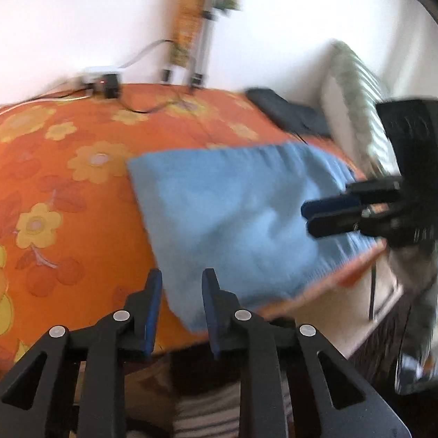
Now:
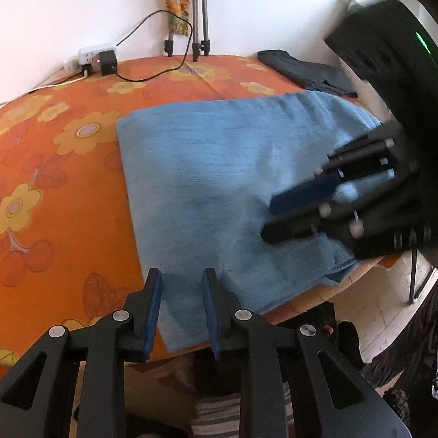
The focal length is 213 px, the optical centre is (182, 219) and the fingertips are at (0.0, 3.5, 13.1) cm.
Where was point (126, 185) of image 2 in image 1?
[142, 218]
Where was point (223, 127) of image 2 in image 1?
[215, 174]
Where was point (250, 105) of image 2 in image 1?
[237, 155]
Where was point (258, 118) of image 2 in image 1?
[242, 167]
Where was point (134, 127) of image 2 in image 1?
[147, 170]
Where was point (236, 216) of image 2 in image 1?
[226, 245]
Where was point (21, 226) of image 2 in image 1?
[45, 244]
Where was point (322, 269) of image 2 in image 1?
[283, 287]
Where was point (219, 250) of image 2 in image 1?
[214, 266]
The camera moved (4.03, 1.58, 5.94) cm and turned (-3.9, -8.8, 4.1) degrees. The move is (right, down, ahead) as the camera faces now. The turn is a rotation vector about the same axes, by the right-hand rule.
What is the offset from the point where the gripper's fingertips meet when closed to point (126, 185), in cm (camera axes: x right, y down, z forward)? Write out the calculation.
Match in image 1: (142, 218)
Lens distortion: small
Corrected for the turn = (142, 218) rotated by (3.9, 8.8, -4.1) degrees = (175, 205)
Shift in x = 175 − 126 = 49 px
Pixels from centre = 175 − 182 = -7 px
Depth = (focal length × move right − pixels from centre × move ahead) / shift = (213 × 4.03 − (-7) × 5.94) / 49 = (858.39 − (-41.58)) / 49 = 899.97 / 49 = 18.4 cm
Right of the camera ≈ -5.0 cm
Down from the camera ≈ -3.0 cm
From the fingertips = (right, down, depth) − fingertips = (-5.0, -3.0, 18.4) − (0.0, 3.5, 13.1) = (-5.0, -6.5, 5.3) cm
If I closed now, would that point be between the fingertips? no
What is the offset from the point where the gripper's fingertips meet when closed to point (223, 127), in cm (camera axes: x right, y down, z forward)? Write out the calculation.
Match in image 1: (215, 174)
Lens distortion: too large to triangulate
Depth by eye ≈ 21.6 cm
Right of the camera ≈ 4.5 cm
Down from the camera ≈ -10.2 cm
From the fingertips = (right, down, depth) − fingertips = (4.5, -10.2, 21.6) − (0.0, 3.5, 13.1) = (4.5, -13.7, 8.5) cm
If I closed now, would that point be between the fingertips? no
